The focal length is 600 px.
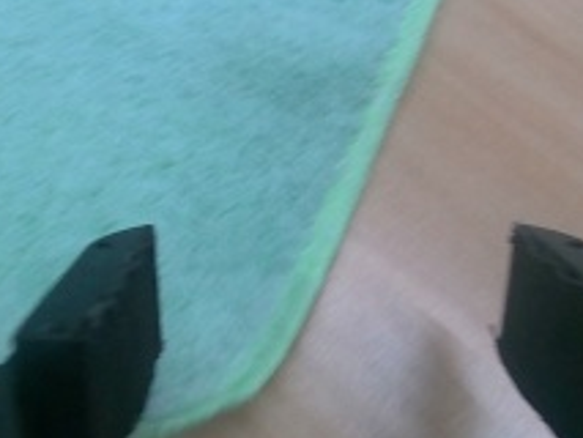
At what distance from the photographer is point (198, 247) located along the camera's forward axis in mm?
138

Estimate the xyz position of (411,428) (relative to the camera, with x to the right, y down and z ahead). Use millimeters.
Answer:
(25, 43, 122)

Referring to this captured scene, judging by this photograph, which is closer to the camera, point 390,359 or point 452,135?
point 390,359

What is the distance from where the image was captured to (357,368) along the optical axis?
12.7 centimetres

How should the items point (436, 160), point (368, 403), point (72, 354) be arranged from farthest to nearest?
1. point (436, 160)
2. point (368, 403)
3. point (72, 354)

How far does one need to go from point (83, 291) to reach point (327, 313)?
6.7cm

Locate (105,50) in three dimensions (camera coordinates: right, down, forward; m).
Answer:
(-0.051, -0.046, 0.162)

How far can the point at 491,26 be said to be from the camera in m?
0.17

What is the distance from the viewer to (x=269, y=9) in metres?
0.17

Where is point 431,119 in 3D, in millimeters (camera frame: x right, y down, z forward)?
(35, -25, 153)

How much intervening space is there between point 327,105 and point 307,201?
2.8 cm

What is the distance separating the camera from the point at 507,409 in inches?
4.87

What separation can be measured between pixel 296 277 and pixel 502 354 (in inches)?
1.82

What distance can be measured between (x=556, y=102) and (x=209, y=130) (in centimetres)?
8.9

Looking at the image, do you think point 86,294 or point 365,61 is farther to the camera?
point 365,61

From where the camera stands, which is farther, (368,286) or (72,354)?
(368,286)

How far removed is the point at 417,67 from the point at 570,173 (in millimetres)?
47

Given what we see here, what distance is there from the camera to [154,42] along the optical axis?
0.535 feet

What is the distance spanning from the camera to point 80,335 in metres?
0.07

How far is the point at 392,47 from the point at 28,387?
12.9 centimetres

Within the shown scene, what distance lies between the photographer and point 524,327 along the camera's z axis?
0.303 ft

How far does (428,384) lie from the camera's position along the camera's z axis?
0.13 meters

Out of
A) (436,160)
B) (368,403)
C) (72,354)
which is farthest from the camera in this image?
(436,160)
